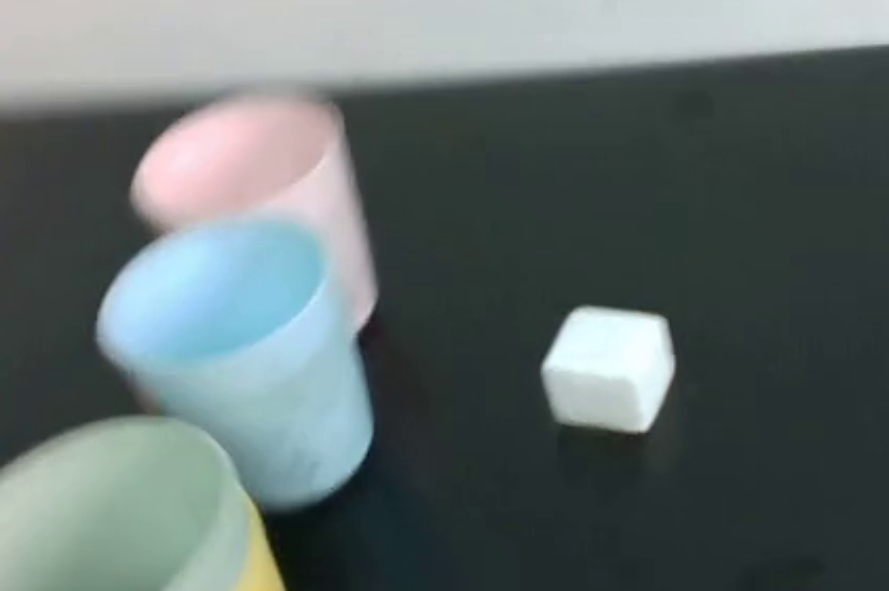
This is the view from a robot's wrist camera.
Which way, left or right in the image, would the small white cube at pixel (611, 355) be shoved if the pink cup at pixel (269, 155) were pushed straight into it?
right
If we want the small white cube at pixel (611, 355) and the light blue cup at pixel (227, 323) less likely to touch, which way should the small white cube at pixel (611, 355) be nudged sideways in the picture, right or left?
right
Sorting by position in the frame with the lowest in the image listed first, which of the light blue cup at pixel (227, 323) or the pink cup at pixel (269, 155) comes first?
the light blue cup
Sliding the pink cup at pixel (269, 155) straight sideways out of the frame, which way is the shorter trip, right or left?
left
